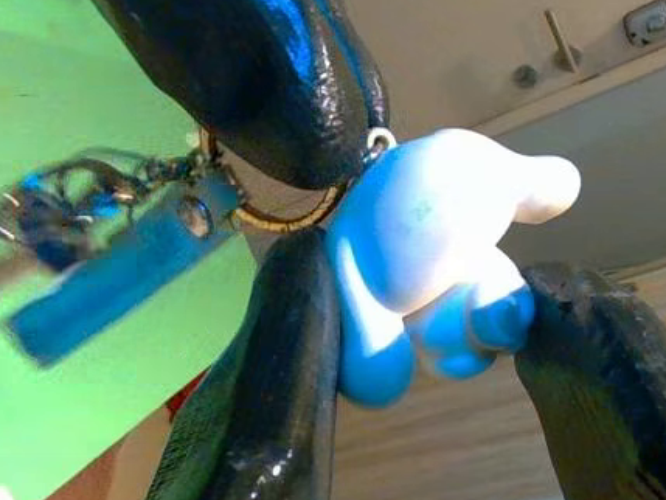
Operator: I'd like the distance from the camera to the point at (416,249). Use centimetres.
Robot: Approximately 9.0 centimetres
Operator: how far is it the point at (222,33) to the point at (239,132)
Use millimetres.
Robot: Approximately 15 millimetres
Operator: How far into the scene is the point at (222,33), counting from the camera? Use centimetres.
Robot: Approximately 8.7 centimetres
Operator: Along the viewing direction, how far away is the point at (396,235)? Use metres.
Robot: Approximately 0.090 metres
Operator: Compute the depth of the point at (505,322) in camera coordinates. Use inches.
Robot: Approximately 3.5 inches
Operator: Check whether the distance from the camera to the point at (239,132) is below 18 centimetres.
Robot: Yes
